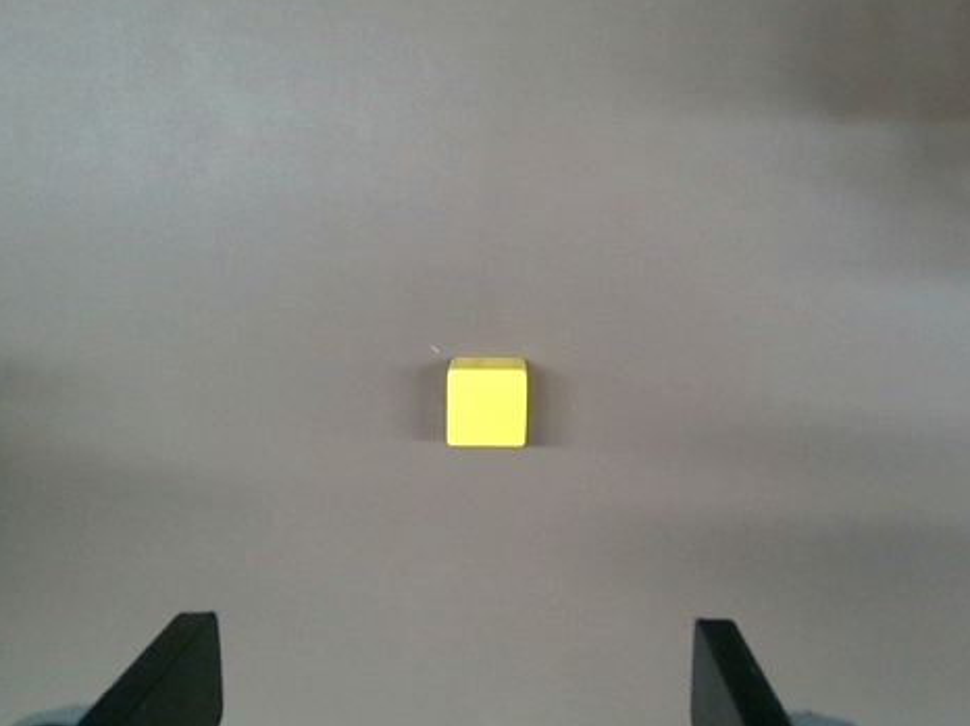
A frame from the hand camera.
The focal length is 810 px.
**Question:** The yellow block within 50 centimetres of the fingers' ends?
**Answer:** Yes.

